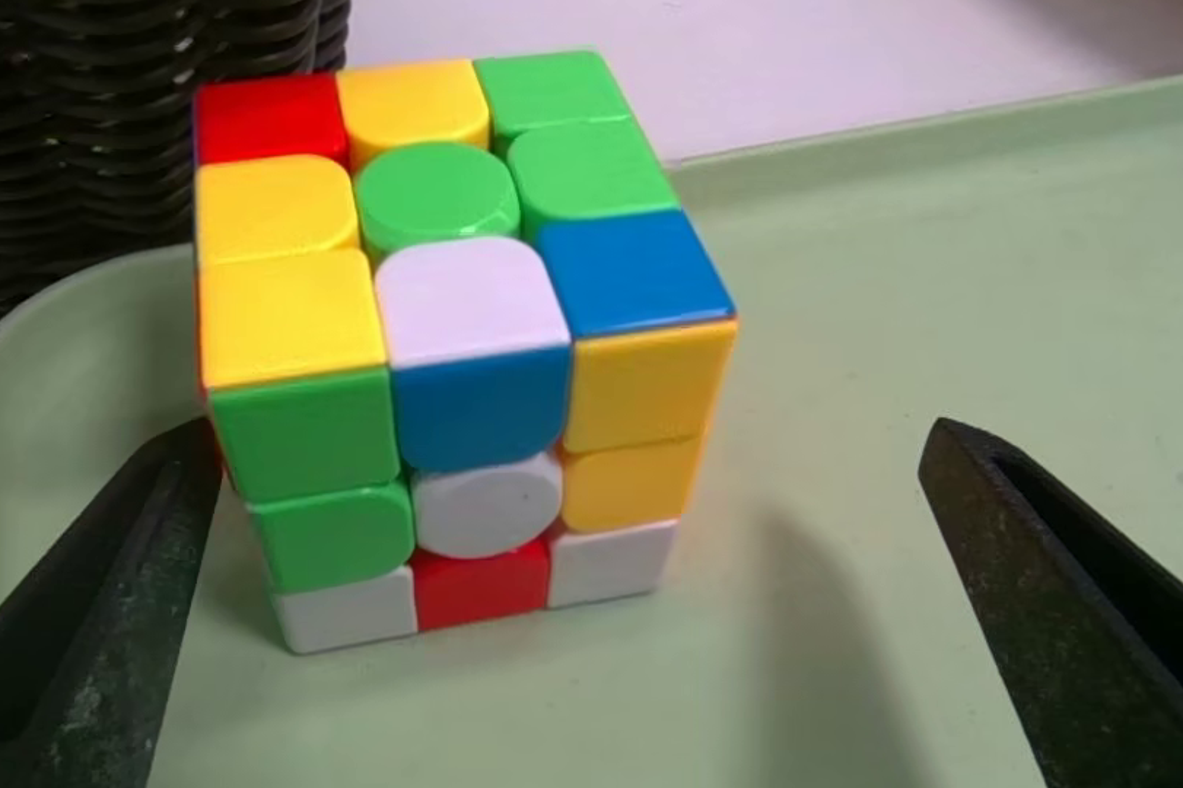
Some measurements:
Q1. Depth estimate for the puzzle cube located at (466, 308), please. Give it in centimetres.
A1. Maybe 10.1 cm.

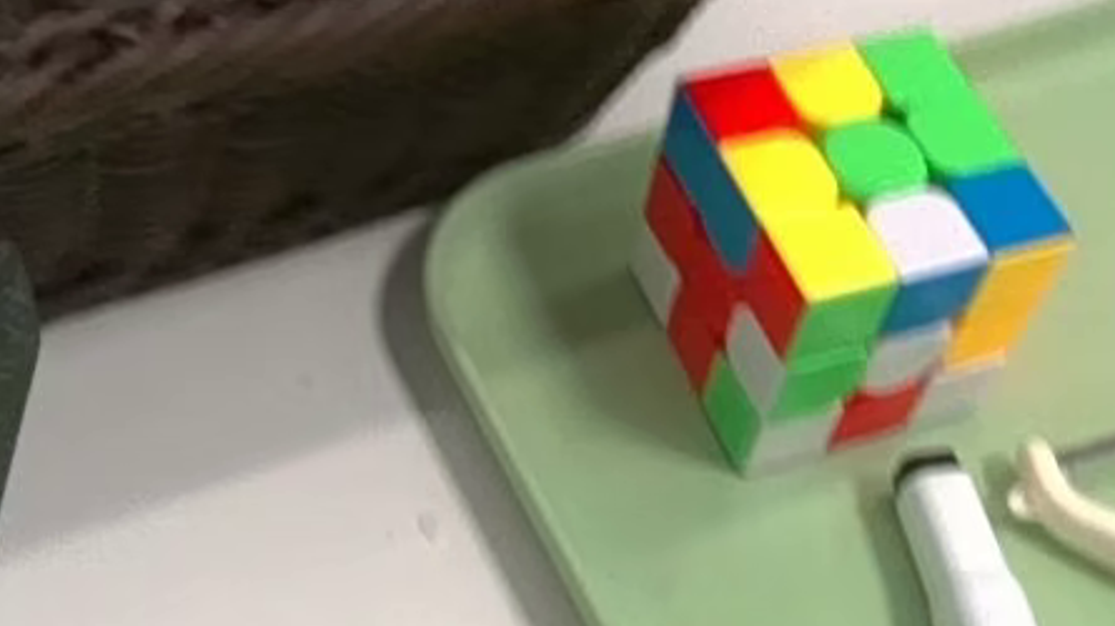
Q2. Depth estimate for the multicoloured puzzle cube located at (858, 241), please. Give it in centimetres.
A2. Maybe 27.8 cm.

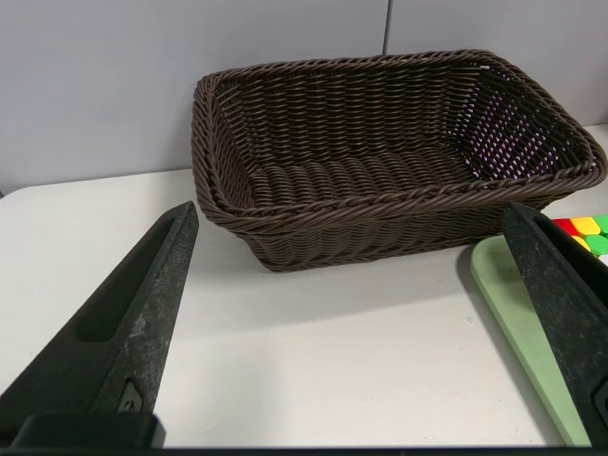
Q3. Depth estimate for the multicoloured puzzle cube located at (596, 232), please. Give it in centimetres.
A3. Maybe 29.9 cm.

